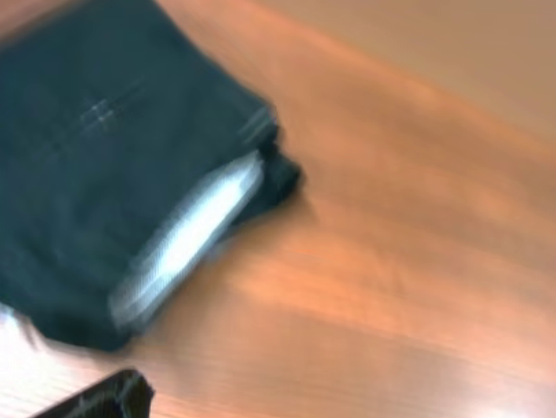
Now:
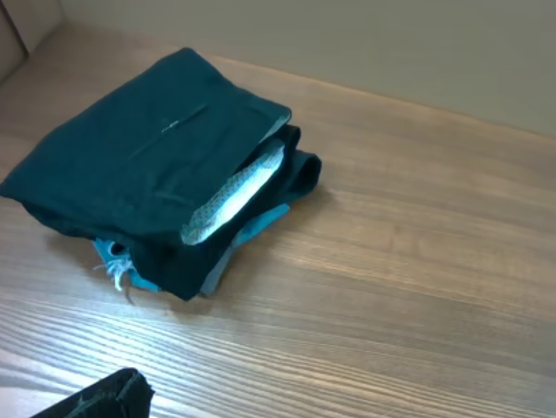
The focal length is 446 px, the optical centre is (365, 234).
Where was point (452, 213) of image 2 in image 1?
[442, 238]
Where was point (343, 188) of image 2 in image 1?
[323, 197]
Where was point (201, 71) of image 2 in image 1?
[149, 25]
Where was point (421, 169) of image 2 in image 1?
[414, 175]
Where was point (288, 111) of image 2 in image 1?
[268, 104]
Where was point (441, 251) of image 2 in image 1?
[425, 287]
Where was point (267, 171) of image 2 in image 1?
[236, 190]
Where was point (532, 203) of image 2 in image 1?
[524, 231]
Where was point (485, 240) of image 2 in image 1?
[472, 275]
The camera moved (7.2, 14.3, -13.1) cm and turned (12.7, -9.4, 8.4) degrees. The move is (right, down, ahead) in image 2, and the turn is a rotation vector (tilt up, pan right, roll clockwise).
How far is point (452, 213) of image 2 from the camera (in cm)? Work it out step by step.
Same point in image 1: (442, 238)
Lens distortion: small
Corrected for the turn = (442, 238) rotated by (-12.7, 9.4, -8.4) degrees = (531, 323)
Parallax in y = 323 - 213 = 110 px
Pixels from centre = 323 - 234 = 89 px
Depth = (focal length * move down - pixels from centre * move ahead) / parallax = (446 * 14.3 - 89 * (-13.1)) / 110 = (6377.8 - (-1165.9)) / 110 = 7543.7 / 110 = 68.6 cm
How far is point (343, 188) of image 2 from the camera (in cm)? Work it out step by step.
Same point in image 1: (323, 197)
Lens distortion: small
Corrected for the turn = (323, 197) rotated by (-12.7, 9.4, -8.4) degrees = (399, 297)
Parallax in y = 297 - 188 = 109 px
Pixels from centre = 297 - 234 = 63 px
Depth = (focal length * move down - pixels from centre * move ahead) / parallax = (446 * 14.3 - 63 * (-13.1)) / 109 = (6377.8 - (-825.3)) / 109 = 7203.1 / 109 = 66.1 cm
